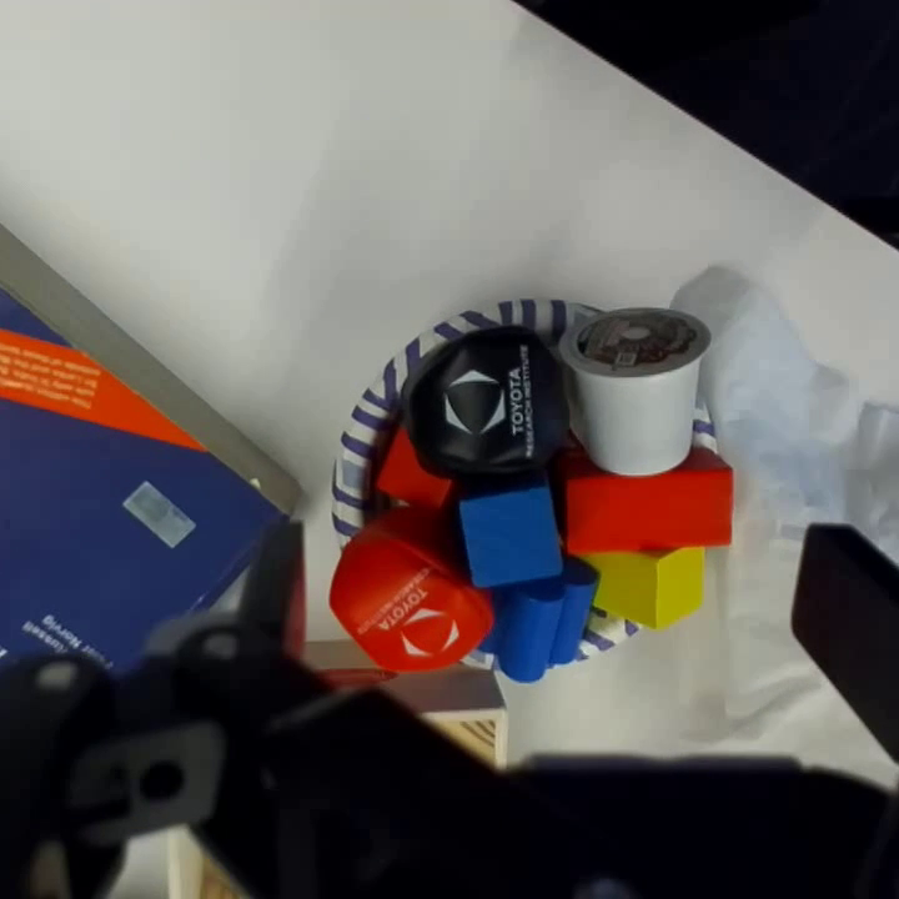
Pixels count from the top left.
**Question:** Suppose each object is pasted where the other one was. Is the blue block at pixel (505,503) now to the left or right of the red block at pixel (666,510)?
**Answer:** Right

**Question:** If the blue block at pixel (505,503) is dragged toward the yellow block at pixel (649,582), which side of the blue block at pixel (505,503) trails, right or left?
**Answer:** Left

